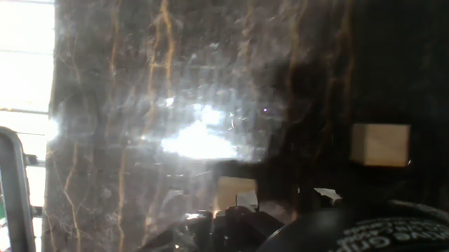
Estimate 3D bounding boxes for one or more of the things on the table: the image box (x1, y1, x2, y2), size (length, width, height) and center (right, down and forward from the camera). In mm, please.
1. beige wooden block: [351, 124, 410, 167], [33, 31, 31], [118, 13, 245] mm

